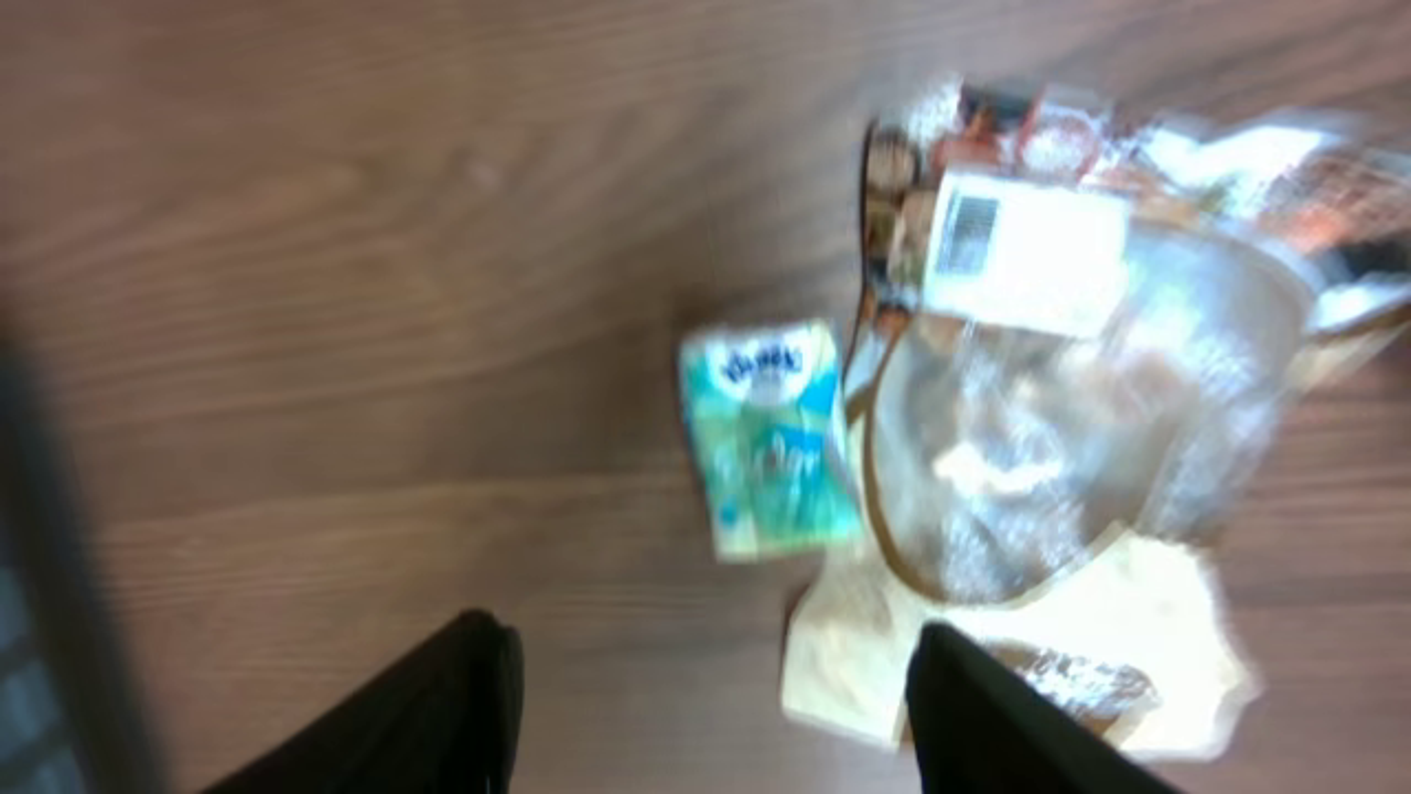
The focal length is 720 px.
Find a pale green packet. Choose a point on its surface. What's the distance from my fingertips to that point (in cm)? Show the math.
Where the fingertips would meet: at (702, 653), depth ≈ 9.5 cm
Pale green packet: at (761, 398), depth ≈ 22.5 cm
Ahead = object depth − fingertip depth = 22.5 − 9.5 = 13.0 cm
Right of the fingertips ≈ 1.7 cm
Down from the fingertips ≈ -3.4 cm
Straight-line distance = √(ahead² + right² + down²) = √(13.0² + 1.7² + (-3.4)²) = 13.5 cm
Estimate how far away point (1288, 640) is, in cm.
25.4
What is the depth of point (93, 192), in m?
0.270
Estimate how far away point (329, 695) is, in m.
0.305
